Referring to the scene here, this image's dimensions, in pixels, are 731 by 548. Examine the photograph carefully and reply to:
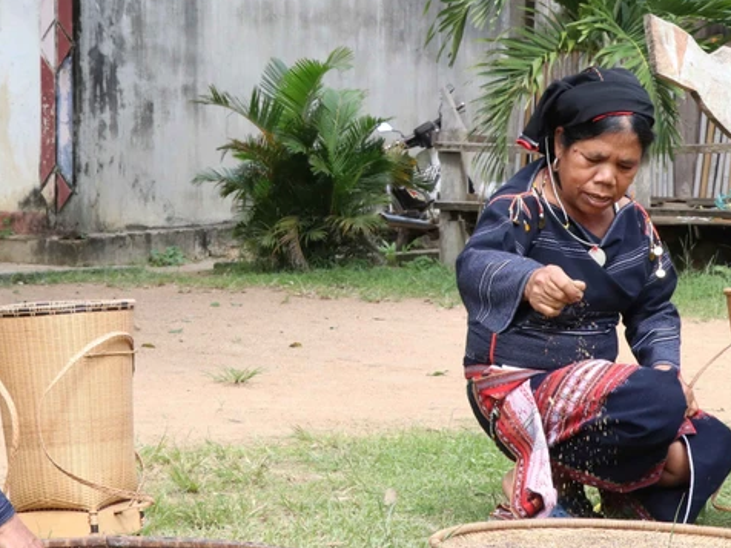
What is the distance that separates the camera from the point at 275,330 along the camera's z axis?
28.6ft

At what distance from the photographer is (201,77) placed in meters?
13.7

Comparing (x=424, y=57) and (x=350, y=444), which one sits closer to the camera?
(x=350, y=444)

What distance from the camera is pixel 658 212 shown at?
37.4ft

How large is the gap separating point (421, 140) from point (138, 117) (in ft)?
7.91

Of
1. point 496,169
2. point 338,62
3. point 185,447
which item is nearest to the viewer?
point 185,447

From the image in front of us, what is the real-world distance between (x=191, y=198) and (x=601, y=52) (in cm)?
587

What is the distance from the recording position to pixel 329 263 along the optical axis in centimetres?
1184

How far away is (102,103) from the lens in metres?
12.6

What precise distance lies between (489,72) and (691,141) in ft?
8.02

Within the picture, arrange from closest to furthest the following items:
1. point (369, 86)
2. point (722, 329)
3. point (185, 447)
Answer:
point (185, 447), point (722, 329), point (369, 86)

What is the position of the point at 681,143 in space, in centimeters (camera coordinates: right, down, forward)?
(210, -87, 1104)

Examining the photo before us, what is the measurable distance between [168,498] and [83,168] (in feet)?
27.1

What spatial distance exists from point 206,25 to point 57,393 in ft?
32.8

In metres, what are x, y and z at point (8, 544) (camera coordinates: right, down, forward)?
(-0.70, 0.53, 3.18)

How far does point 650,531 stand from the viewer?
3.83 metres

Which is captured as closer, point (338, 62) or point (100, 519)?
point (100, 519)

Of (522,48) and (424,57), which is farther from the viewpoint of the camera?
(424,57)

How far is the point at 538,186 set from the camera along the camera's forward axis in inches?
162

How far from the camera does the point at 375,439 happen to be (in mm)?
5540

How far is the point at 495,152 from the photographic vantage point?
10156mm

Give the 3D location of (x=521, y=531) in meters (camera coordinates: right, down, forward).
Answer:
(0.36, 0.59, 3.84)

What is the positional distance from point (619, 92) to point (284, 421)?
2.51 metres
